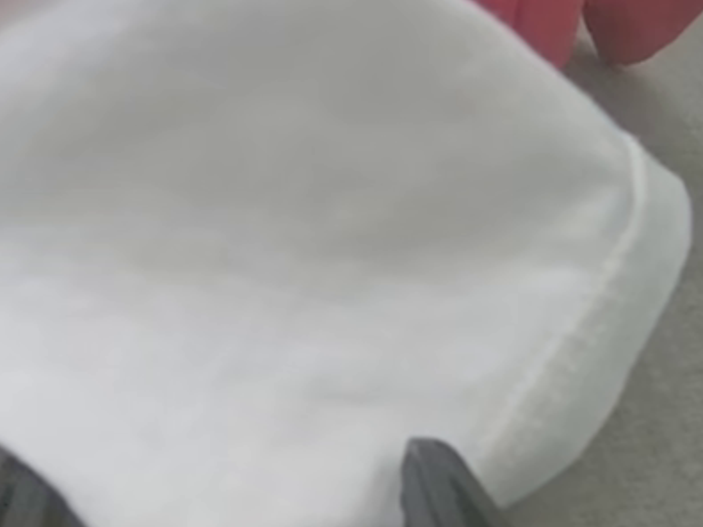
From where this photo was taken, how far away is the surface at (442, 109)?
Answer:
11.9 cm
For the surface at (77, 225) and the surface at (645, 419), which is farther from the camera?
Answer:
the surface at (645, 419)
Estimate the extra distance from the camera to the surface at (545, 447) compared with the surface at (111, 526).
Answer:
2.5 cm
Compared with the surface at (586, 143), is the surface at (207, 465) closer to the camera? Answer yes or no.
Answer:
yes
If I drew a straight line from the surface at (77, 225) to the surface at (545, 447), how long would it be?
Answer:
6.7 cm
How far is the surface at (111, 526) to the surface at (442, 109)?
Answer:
6.7 cm
